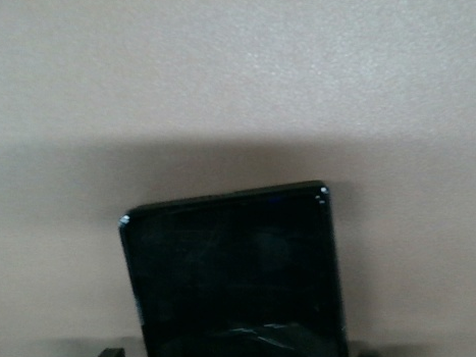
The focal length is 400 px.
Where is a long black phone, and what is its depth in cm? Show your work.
Position in the image: (239, 308)
Edges: (144, 337), (342, 314)
Size in the image = sqrt((342 - 144)^2 + (337 - 314)^2) = 199 px
Real size ≈ 6.9 cm
Depth = focal length * real size / size in the image = 400 * 6.9 / 199 = 13.9 cm
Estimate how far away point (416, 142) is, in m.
0.132
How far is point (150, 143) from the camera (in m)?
0.134
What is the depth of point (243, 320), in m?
0.134
